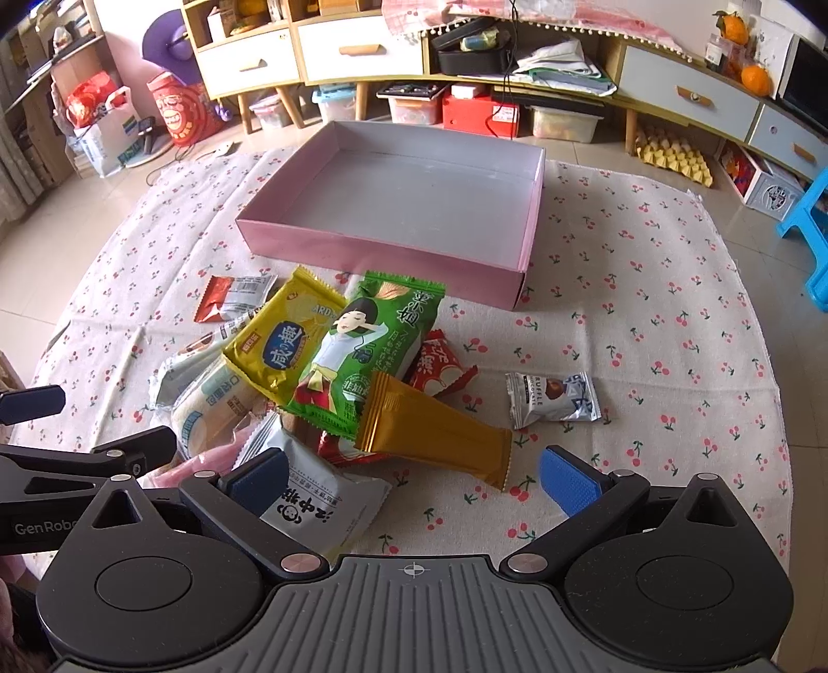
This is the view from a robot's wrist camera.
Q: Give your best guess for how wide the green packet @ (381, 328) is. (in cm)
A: around 4.9 centimetres
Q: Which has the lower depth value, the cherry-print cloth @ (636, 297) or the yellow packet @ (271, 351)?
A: the yellow packet
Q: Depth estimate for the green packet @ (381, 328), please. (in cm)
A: around 21.4 centimetres
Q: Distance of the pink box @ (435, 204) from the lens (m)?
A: around 0.366 metres
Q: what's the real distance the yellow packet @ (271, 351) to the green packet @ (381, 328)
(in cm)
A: around 7.2 centimetres
